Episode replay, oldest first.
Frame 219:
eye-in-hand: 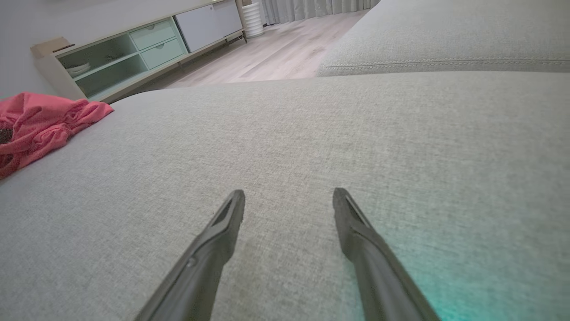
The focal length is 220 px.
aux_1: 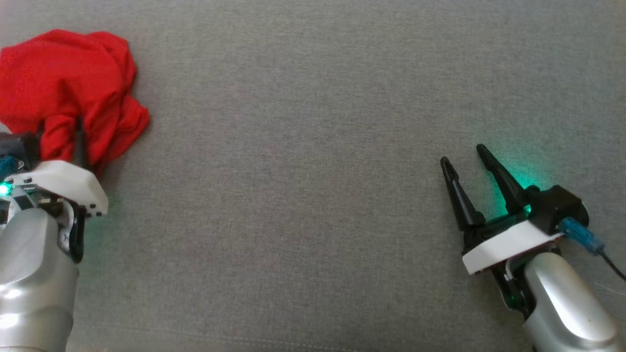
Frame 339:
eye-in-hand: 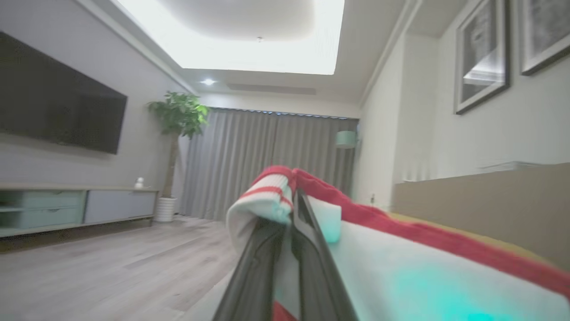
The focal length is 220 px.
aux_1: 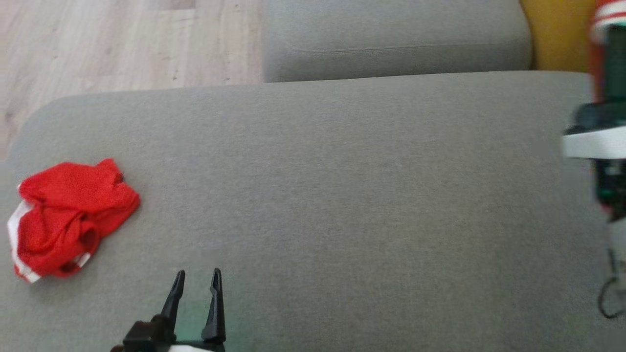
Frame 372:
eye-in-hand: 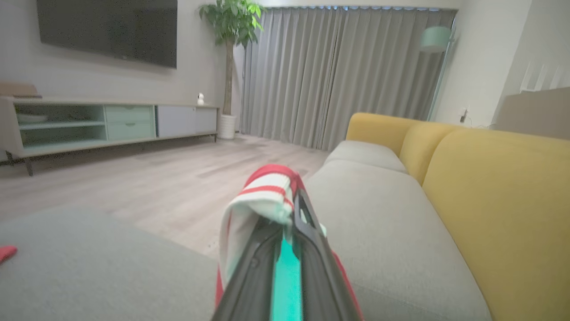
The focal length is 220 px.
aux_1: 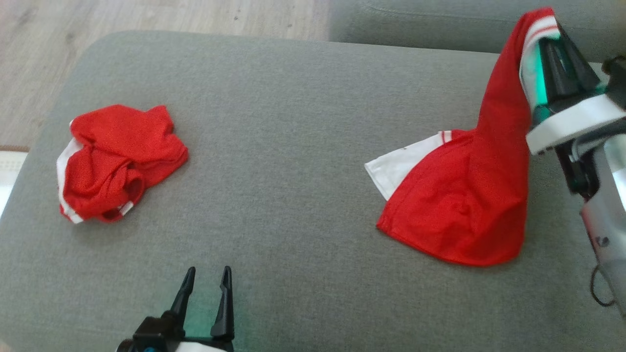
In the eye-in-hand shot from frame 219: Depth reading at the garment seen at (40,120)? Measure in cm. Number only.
29.0

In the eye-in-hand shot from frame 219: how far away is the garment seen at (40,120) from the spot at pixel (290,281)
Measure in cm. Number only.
41.6

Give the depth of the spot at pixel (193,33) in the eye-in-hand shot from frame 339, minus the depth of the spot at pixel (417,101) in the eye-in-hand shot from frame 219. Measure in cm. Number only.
256.4

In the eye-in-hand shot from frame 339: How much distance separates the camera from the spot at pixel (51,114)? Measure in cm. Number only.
183.0

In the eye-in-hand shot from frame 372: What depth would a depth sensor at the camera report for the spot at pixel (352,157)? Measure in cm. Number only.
155.2

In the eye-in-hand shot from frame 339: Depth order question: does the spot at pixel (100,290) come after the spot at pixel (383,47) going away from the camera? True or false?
False.

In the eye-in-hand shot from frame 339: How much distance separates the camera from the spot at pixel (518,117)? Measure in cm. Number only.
93.0

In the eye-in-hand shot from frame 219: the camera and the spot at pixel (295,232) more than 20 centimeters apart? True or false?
False.

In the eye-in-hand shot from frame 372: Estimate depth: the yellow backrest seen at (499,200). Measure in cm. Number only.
54.8

